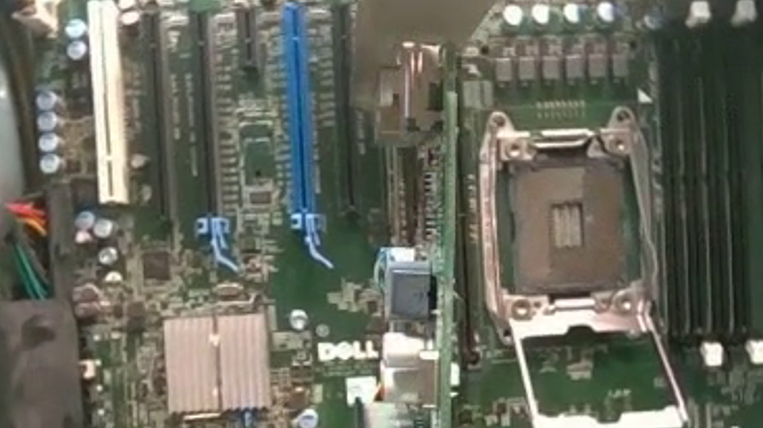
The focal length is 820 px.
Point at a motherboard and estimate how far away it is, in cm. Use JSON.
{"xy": [256, 242], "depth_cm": 36.1}
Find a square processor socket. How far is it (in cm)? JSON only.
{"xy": [566, 200], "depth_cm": 36.1}
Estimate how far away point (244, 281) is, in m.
0.36
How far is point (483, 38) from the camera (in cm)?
36.0
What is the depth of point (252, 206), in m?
0.36
